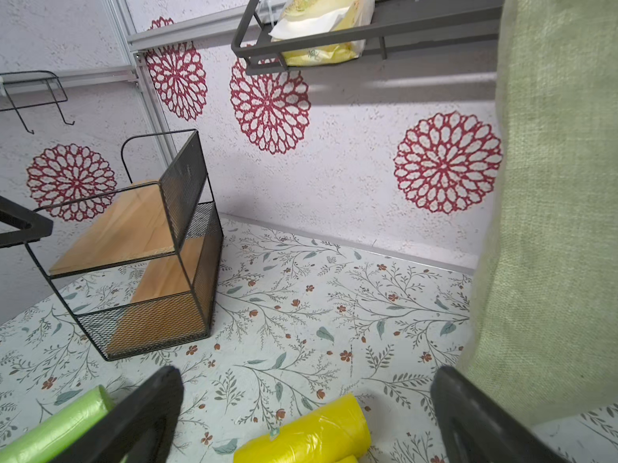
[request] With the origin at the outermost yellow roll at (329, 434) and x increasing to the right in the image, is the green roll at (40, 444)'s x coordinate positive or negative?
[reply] negative
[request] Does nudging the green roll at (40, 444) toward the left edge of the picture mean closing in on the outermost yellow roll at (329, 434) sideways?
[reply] no
